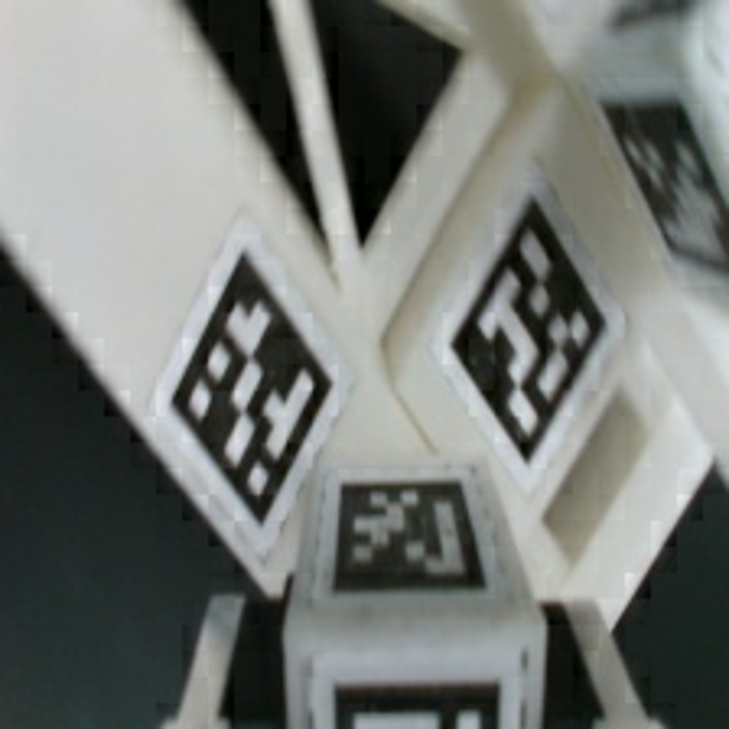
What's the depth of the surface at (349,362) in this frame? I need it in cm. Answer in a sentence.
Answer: It's roughly 9.3 cm from the lens.
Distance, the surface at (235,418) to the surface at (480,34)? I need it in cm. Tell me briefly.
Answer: Approximately 6.0 cm.
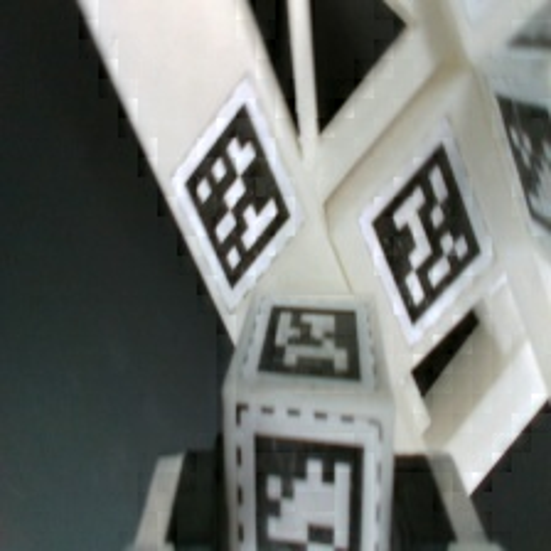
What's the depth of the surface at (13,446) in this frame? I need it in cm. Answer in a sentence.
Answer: It's roughly 23.6 cm from the lens.
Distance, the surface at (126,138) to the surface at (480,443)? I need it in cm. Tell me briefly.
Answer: Approximately 19.2 cm.
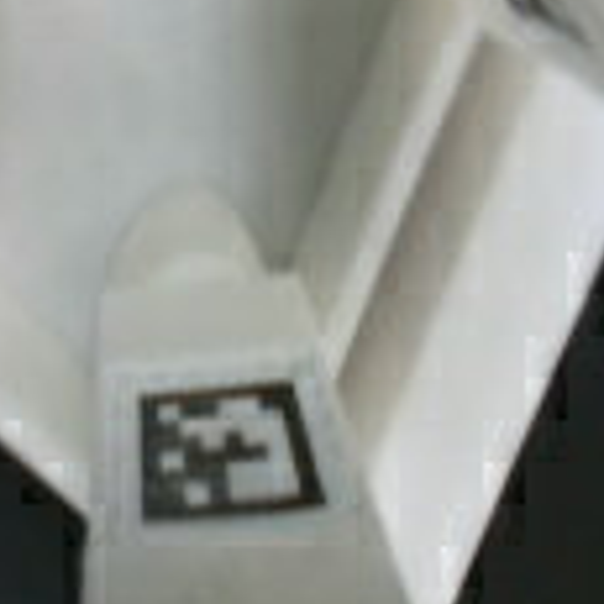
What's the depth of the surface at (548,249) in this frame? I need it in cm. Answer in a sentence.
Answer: It's roughly 13.9 cm from the lens.
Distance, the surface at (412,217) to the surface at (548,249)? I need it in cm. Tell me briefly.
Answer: Approximately 2.1 cm.
